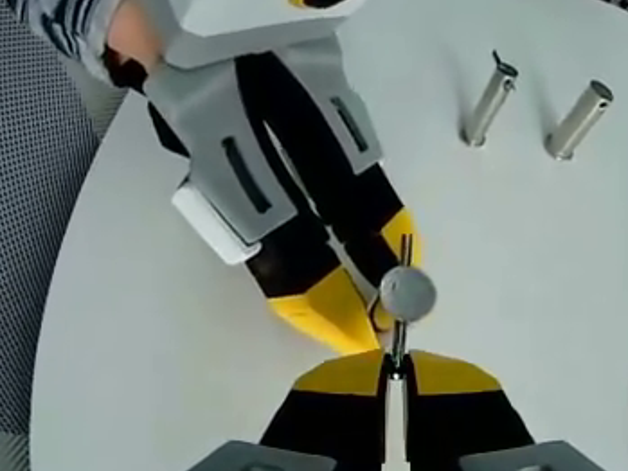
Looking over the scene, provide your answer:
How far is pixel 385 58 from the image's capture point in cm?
26.7

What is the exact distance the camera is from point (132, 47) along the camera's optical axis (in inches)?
4.21

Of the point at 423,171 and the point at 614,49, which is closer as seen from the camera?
the point at 423,171

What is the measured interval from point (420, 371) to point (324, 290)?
0.042 meters

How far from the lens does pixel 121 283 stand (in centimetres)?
18.3

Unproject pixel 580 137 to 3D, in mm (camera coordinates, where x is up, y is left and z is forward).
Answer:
(63, -180, 208)

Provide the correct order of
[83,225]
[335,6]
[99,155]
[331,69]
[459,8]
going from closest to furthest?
[335,6]
[331,69]
[83,225]
[99,155]
[459,8]

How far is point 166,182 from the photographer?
21.1 cm

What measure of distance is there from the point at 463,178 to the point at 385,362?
0.488ft

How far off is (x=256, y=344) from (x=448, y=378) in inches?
4.05

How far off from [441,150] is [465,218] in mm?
50

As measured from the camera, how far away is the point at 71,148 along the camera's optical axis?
23.1cm

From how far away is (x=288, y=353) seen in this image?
0.172m

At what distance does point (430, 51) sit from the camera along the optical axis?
0.275m

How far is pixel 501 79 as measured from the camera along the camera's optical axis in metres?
0.180

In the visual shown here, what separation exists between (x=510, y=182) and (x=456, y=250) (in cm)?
6.7

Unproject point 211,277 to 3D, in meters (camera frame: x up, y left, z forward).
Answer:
(-0.022, 0.052, 0.187)

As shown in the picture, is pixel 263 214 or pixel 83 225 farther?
pixel 83 225

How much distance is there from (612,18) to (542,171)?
412 millimetres

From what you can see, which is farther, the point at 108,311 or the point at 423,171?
the point at 423,171

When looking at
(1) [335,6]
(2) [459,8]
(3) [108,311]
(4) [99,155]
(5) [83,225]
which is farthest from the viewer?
(2) [459,8]

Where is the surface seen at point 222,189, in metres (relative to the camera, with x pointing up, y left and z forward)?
(0.013, 0.028, 0.112)

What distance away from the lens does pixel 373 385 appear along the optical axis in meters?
0.093
